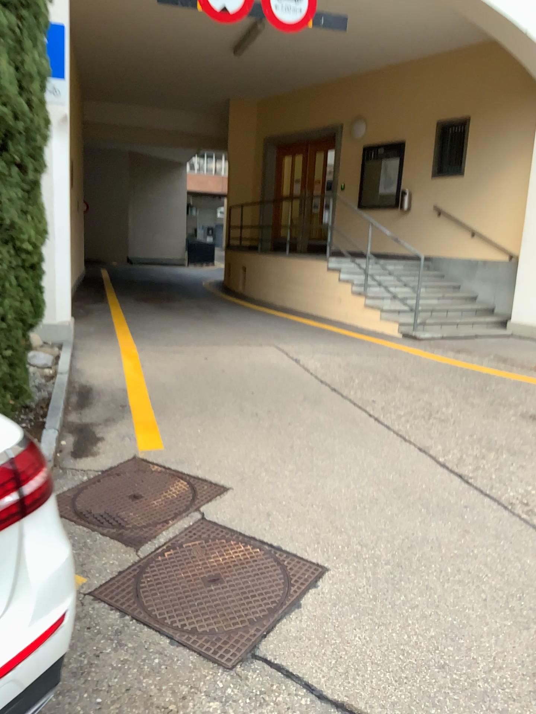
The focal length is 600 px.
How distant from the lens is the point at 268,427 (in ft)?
13.5

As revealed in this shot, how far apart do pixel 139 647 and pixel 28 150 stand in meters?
2.39

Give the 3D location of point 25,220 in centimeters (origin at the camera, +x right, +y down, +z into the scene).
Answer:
(-128, -68, 314)

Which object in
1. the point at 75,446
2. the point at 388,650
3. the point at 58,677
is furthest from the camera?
the point at 75,446

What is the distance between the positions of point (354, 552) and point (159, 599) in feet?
2.93

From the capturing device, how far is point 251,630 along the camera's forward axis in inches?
84.1

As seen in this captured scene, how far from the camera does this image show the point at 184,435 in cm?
391

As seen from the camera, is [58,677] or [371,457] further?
[371,457]

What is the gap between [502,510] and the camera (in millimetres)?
3135

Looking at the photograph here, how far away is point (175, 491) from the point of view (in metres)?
3.15

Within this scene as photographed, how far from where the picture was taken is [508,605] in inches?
92.6

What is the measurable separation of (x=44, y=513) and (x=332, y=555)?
5.12ft

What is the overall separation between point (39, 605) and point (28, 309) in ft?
7.40

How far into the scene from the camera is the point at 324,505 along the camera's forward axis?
3.09 meters

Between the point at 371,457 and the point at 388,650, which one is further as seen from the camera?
the point at 371,457

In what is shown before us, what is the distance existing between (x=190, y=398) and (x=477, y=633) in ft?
9.30

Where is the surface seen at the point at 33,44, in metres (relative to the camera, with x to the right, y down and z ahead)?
(-1.13, -1.47, 2.88)

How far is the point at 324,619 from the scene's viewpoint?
7.31 ft

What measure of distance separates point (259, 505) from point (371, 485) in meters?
0.68

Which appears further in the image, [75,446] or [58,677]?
[75,446]

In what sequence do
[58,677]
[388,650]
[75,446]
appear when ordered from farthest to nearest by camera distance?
1. [75,446]
2. [388,650]
3. [58,677]

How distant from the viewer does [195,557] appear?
257 centimetres

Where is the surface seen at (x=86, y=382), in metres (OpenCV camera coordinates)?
(-1.41, 0.26, 4.67)
